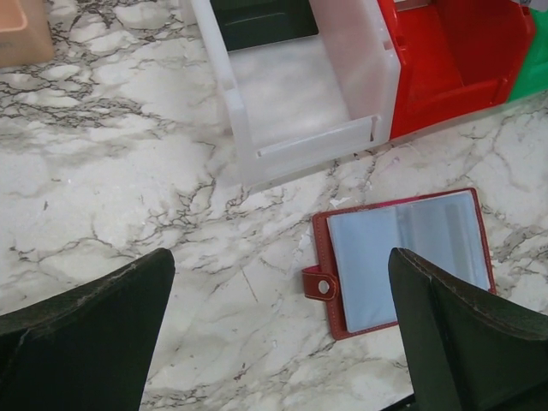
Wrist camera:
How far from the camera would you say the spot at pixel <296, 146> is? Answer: about 26.4 cm
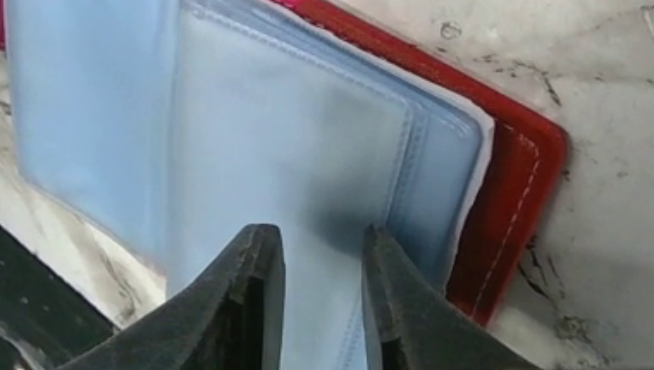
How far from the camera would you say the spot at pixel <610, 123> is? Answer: about 11.7 cm
